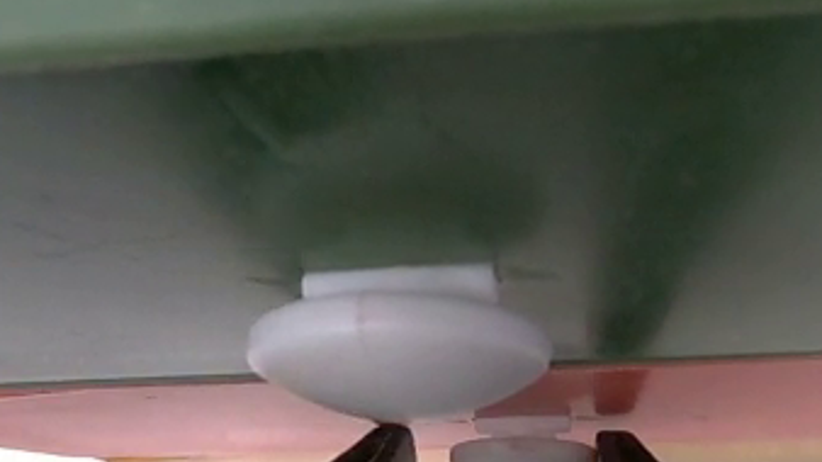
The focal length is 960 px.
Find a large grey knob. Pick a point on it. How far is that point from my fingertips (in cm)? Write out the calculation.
Where the fingertips would meet: at (502, 449), depth ≈ 14.9 cm
Large grey knob: at (395, 351), depth ≈ 8.1 cm
Ahead = object depth - fingertip depth = 8.1 - 14.9 = -6.8 cm
Right of the fingertips ≈ -0.7 cm
Down from the fingertips ≈ -1.6 cm
Straight-line distance = √(ahead² + right² + down²) = √((-6.8)² + (-0.7)² + (-1.6)²) = 7.0 cm
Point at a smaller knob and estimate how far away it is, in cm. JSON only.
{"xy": [524, 460], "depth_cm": 15.9}
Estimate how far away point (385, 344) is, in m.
0.08
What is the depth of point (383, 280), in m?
0.08
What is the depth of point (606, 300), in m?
0.09
